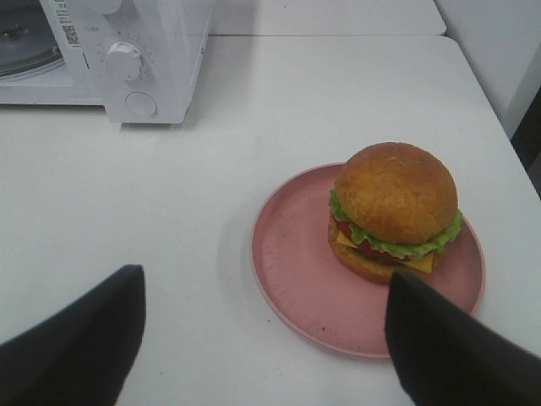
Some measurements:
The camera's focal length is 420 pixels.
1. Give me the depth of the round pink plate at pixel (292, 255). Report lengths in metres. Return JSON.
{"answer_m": 0.397}
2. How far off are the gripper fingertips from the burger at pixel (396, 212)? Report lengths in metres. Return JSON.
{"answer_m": 0.228}
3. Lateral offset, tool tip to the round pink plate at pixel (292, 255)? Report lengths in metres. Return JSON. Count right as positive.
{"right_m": 0.025}
